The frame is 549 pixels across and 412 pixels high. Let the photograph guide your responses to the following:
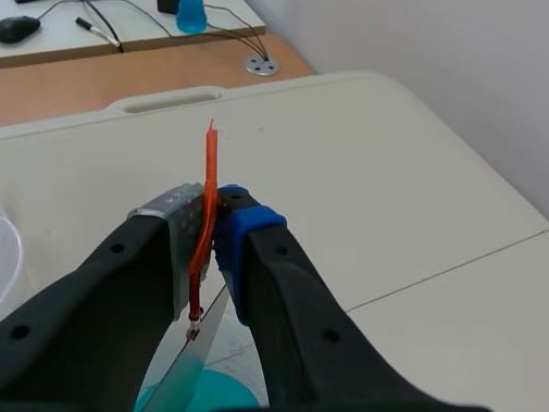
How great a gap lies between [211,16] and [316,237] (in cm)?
78.6

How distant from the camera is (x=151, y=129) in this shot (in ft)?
1.30

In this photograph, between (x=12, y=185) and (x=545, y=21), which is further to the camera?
(x=545, y=21)

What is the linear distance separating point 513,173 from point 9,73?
85.1 cm

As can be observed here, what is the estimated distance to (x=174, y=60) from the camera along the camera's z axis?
2.785ft

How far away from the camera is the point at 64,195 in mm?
336

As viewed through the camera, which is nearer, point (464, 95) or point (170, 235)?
point (170, 235)

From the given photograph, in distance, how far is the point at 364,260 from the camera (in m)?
0.34

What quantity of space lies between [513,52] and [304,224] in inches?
14.84

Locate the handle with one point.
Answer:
(211, 184)

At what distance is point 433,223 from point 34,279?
31.8 centimetres

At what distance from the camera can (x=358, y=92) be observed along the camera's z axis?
48.1 centimetres

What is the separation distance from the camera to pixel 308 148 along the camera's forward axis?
0.41 meters

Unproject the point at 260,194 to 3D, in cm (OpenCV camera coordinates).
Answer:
(-1.3, -1.0, 36.8)

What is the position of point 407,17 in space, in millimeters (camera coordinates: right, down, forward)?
(203, -289, 650)

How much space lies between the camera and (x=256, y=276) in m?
0.10

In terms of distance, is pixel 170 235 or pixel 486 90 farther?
pixel 486 90

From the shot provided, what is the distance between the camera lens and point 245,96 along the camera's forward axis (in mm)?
446
